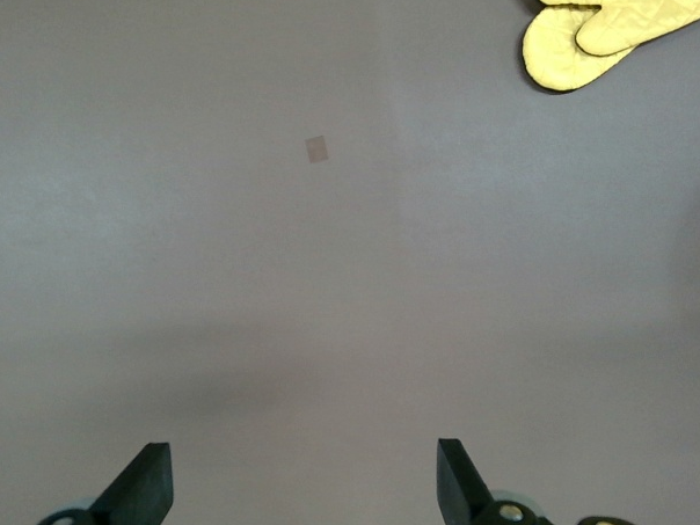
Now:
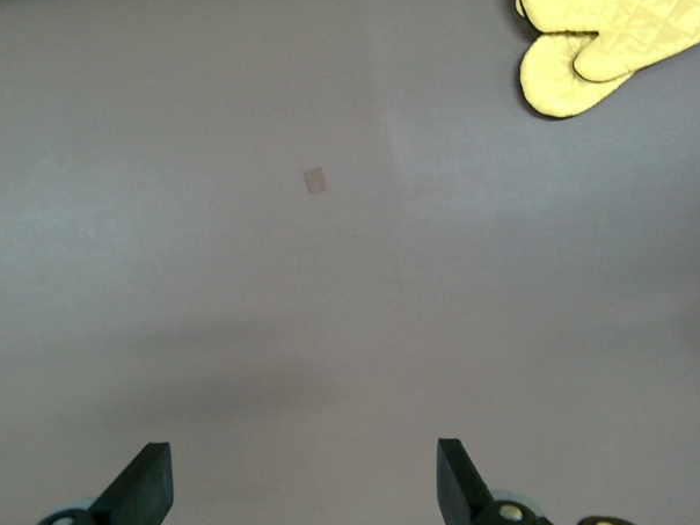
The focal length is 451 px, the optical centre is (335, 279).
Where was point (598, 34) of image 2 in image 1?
[601, 7]
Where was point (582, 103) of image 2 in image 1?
[583, 77]
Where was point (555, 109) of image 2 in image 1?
[556, 82]
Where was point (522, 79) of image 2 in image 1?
[524, 51]
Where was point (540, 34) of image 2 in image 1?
[544, 6]
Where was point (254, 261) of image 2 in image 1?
[255, 228]
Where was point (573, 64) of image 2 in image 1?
[575, 37]
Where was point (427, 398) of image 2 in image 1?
[423, 367]
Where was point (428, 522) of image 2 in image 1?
[421, 489]
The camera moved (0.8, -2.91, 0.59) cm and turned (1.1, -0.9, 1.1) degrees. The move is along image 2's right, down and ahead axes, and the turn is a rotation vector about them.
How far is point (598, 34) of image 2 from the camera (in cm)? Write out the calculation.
In image 1: (601, 7)
Lens distortion: small
Corrected for the turn = (601, 7) rotated by (-1.1, 0.9, -1.1) degrees = (602, 11)
Parallax in y = 11 − 34 = -23 px
Pixels from centre = 11 − 279 = -268 px
Depth = (focal length × move down − pixels from centre × move ahead) / parallax = (451 × (-2.91) − (-268) × 0.59) / (-23) = (-1312.41 − (-158.12)) / (-23) = -1154.29 / (-23) = 50.2 cm
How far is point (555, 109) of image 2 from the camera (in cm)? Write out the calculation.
In image 1: (556, 82)
Lens distortion: small
Corrected for the turn = (556, 82) rotated by (-1.1, 0.9, -1.1) degrees = (559, 86)
Parallax in y = 86 − 109 = -23 px
Pixels from centre = 86 − 279 = -193 px
Depth = (focal length × move down − pixels from centre × move ahead) / parallax = (451 × (-2.91) − (-193) × 0.59) / (-23) = (-1312.41 − (-113.87)) / (-23) = -1198.54 / (-23) = 52.1 cm
